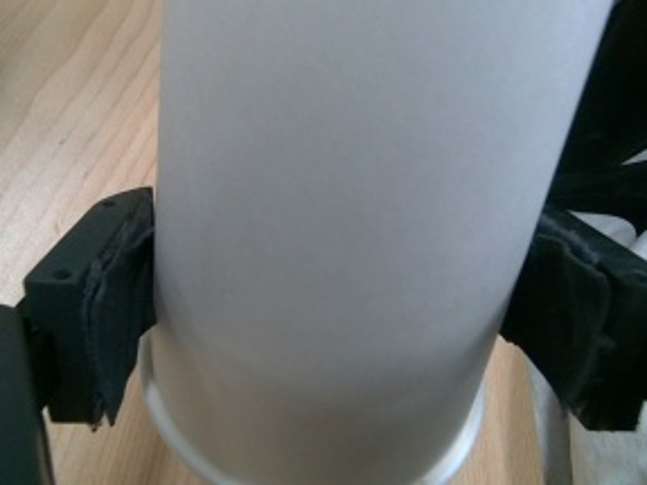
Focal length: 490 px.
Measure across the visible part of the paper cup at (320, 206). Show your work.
Actual size ≈ 5.8 cm
Endpoints: (157, 196), (535, 220)
Apparent size = √((535 − 157)² + (220 − 196)²) = 379 px
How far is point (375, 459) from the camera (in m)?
0.083
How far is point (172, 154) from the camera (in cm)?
7.3
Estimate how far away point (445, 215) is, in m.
0.064
